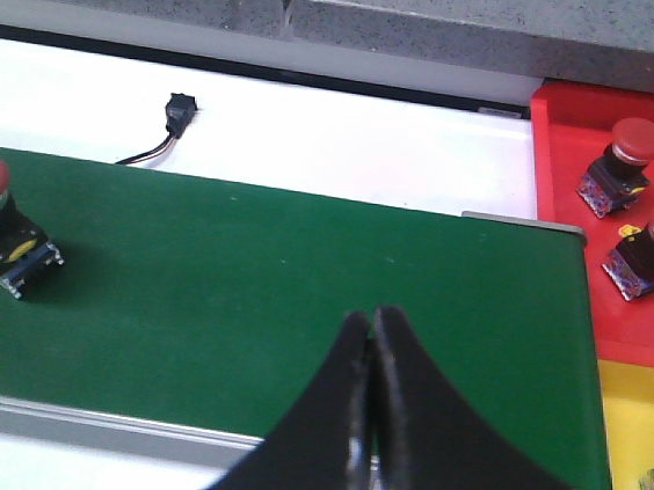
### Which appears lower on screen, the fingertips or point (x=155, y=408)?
Point (x=155, y=408).

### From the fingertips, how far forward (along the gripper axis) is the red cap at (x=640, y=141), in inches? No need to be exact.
11 in.

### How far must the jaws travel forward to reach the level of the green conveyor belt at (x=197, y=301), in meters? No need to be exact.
0.17 m.

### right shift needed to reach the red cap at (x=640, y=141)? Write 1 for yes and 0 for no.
1

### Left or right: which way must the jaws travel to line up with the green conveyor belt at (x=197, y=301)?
Left.

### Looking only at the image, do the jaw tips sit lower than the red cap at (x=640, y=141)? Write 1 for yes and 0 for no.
1.

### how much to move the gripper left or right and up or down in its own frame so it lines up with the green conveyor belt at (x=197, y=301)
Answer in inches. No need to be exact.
Left 4 in and down 4 in.

